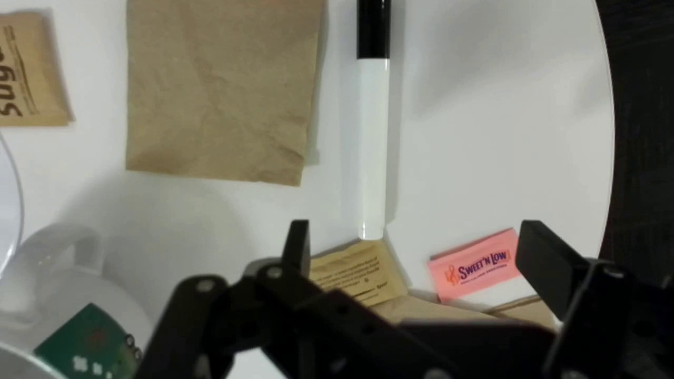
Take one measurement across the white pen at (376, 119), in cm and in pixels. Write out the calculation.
True span ≈ 1.7 cm
Edges: (358, 119), (387, 120)
Span in the image = √((387 − 358)² + (120 − 119)²) = 29 px
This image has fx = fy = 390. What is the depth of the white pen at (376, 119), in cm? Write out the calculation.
Distance = focal length × true span ÷ span in the image = 390 × 1.7 ÷ 29 = 22.9 cm
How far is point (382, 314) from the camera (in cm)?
26.2
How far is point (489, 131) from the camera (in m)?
0.241
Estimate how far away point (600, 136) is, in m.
0.249
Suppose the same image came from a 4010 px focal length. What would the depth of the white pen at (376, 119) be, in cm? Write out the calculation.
Distance = focal length × true span ÷ span in the image = 4010 × 1.7 ÷ 29 = 235.1 cm
